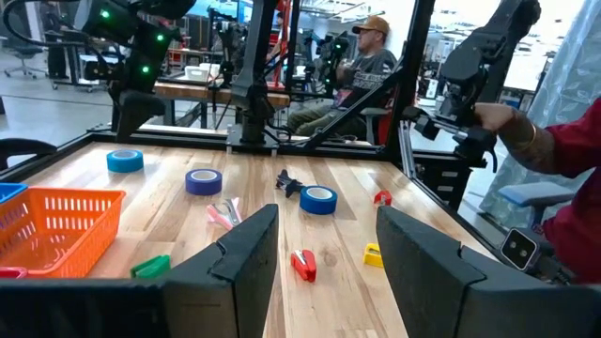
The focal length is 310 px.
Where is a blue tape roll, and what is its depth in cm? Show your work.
Location: (317, 196)
Edges: (301, 198), (335, 202)
Size in pixels = sqrt((335 - 301)**2 + (202 - 198)**2) = 34 px
Actual size ~ 5.8 cm
Distance = focal length * actual size / size in pixels = 310 * 5.8 / 34 = 52.9 cm
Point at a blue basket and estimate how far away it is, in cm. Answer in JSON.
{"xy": [11, 189], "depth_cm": 34.6}
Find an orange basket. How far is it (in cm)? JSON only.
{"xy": [59, 222], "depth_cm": 37.4}
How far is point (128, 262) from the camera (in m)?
0.346
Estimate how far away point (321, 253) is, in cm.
40.4
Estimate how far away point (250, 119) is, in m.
0.728
